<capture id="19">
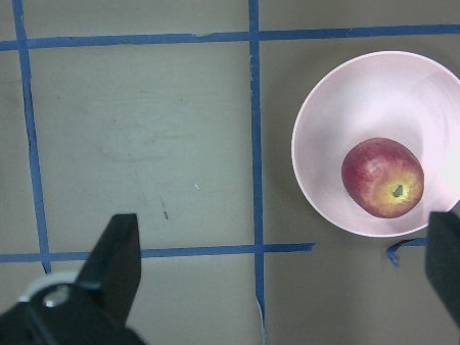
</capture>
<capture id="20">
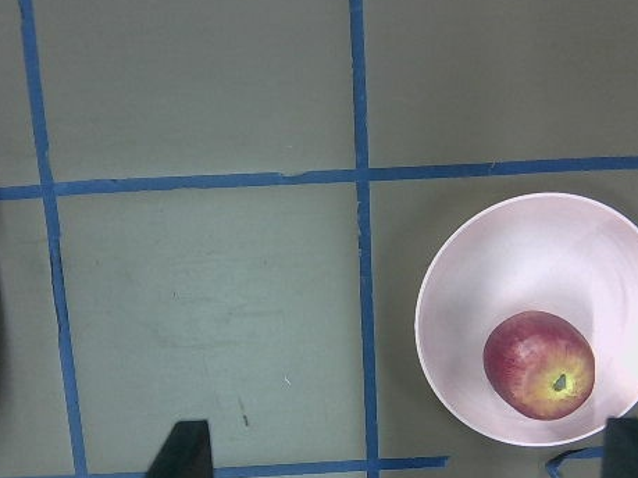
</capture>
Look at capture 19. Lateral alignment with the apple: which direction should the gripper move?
Right

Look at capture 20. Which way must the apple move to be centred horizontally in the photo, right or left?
Left

